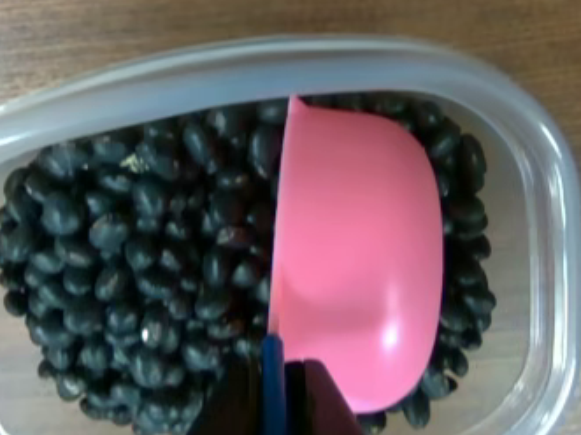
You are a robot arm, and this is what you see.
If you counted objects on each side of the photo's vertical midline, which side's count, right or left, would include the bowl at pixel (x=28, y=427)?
left
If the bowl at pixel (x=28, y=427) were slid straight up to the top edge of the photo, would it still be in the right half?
no
